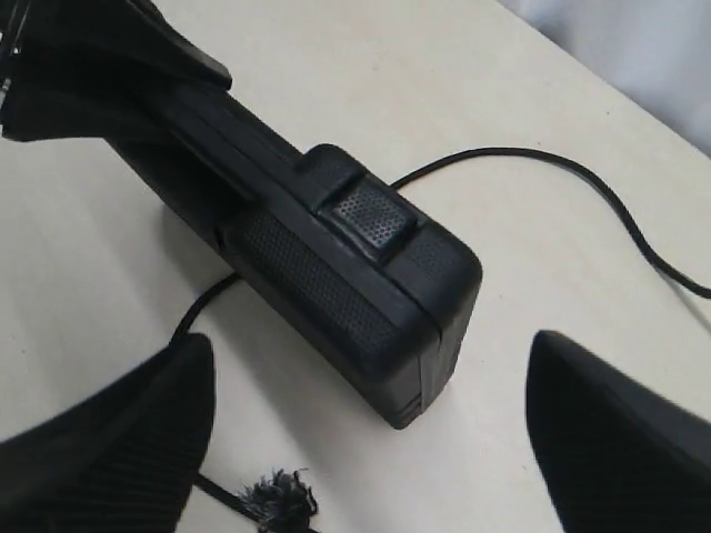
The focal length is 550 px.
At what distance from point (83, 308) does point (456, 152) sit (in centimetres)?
32.8

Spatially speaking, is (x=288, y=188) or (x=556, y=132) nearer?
(x=288, y=188)

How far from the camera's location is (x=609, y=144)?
19.73 inches

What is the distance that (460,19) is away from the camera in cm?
57.6

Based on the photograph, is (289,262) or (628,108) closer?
(289,262)

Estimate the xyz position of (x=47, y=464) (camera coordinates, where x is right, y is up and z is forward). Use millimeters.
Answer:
(-37, -27, 67)

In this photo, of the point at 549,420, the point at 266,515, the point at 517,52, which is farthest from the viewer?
the point at 517,52

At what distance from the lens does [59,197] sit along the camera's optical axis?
17.70 inches

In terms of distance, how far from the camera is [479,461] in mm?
367

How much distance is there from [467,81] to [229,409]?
1.209 feet

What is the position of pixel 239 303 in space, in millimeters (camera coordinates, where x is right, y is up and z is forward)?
(-86, -44, 411)

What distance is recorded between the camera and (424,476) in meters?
0.36

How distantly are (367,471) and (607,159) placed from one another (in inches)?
13.39

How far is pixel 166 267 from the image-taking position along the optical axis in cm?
42.3

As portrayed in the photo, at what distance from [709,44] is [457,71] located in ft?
0.69

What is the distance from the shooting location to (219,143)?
0.23 m

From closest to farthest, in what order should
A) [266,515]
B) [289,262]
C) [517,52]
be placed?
[289,262] → [266,515] → [517,52]

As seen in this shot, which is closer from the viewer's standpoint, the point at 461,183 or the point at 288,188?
the point at 288,188

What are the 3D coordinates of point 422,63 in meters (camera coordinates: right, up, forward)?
(0.067, 0.179, 0.542)

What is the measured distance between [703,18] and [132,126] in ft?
1.45

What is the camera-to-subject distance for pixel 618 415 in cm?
8.2

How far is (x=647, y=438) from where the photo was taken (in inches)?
2.95

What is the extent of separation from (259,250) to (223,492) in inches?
8.29
